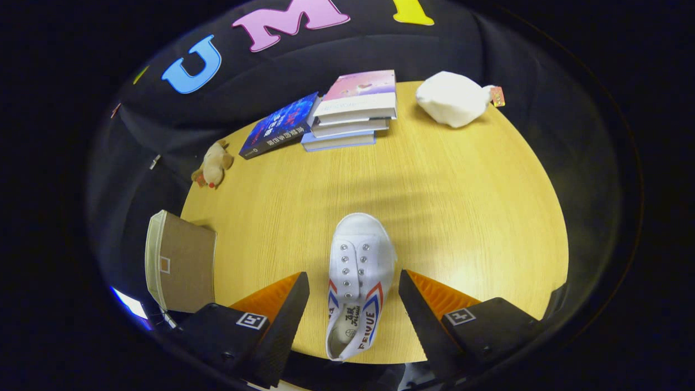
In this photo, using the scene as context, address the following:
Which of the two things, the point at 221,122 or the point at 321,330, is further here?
the point at 221,122

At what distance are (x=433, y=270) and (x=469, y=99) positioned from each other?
0.37m

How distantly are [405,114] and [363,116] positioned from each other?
150 mm

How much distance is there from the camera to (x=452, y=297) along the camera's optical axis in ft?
0.27

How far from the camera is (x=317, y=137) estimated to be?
38.8cm

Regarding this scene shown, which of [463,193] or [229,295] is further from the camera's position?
[229,295]

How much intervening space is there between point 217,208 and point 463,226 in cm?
61.2

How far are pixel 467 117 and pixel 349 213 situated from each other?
330mm

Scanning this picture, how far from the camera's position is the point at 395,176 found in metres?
0.32

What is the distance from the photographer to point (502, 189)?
0.758 feet

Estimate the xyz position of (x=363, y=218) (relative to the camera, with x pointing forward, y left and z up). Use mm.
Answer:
(247, -22, -36)

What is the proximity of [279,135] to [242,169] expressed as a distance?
18.8 cm

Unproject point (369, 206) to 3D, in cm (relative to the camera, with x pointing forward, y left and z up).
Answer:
(30.3, -3.7, -2.0)

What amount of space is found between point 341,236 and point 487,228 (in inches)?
8.77

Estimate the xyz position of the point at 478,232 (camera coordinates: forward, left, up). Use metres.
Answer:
(0.216, -0.195, -0.062)

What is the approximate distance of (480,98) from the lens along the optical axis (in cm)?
24.4

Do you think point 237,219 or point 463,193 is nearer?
point 463,193

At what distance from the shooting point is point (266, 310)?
7.8cm

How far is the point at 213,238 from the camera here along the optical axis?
38.1 centimetres

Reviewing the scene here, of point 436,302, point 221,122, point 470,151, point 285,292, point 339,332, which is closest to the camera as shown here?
point 436,302

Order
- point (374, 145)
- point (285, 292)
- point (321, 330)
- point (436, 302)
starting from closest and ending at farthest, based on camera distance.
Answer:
1. point (436, 302)
2. point (285, 292)
3. point (321, 330)
4. point (374, 145)

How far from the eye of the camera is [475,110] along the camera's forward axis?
0.867 feet

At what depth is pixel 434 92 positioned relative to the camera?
11.17 inches
